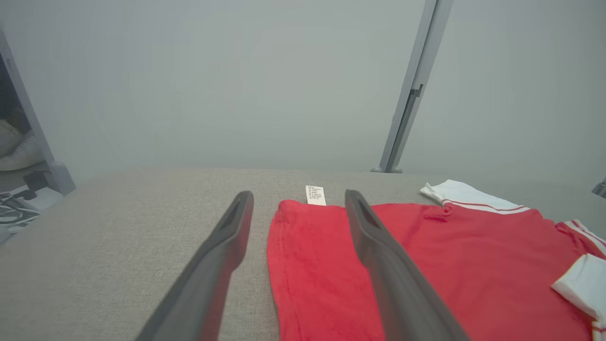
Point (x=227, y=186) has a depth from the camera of 14 in.
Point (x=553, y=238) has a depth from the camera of 12 in.
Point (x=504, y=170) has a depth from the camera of 33 in.
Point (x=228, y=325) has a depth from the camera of 7 in.
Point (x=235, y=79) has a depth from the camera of 23 in.
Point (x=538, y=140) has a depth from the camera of 30 in.
